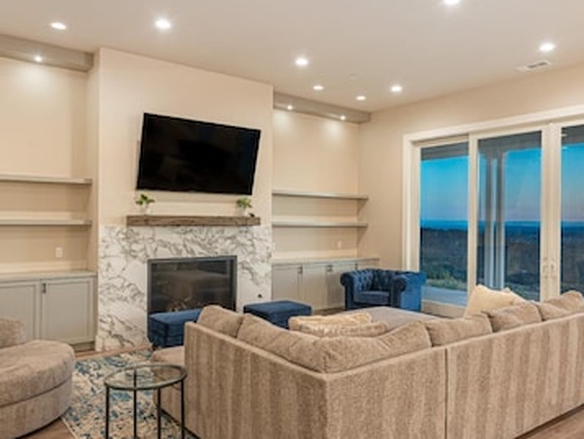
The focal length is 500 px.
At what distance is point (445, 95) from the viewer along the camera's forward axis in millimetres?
7295

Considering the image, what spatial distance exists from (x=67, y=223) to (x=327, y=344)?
426 cm

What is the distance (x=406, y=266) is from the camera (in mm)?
7852

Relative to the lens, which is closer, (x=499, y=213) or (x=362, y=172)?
(x=499, y=213)

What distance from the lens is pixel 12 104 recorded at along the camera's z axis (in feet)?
18.5

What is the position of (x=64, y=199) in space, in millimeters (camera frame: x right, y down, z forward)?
(-2654, -237, 5953)

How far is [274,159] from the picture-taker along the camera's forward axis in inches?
305

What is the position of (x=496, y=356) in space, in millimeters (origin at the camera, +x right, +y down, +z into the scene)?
(1276, 851, 3020)

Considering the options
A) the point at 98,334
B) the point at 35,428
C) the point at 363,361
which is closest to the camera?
the point at 363,361

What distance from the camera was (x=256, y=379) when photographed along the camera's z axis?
264 cm

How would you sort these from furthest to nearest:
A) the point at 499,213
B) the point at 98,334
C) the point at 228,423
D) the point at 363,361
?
the point at 499,213 → the point at 98,334 → the point at 228,423 → the point at 363,361

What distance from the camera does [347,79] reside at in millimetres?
6651

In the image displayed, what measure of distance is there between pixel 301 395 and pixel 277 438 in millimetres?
352

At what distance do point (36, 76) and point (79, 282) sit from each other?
2.39m

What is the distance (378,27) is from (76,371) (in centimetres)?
444

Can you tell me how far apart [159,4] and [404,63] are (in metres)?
2.89

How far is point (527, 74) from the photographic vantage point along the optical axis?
6175mm

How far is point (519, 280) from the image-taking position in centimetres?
652

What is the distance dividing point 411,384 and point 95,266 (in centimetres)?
423

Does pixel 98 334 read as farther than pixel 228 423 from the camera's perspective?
Yes

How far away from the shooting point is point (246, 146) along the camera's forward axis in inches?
260

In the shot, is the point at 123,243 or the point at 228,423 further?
the point at 123,243

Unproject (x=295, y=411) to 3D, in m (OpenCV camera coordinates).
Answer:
(0.02, 0.92, 2.36)
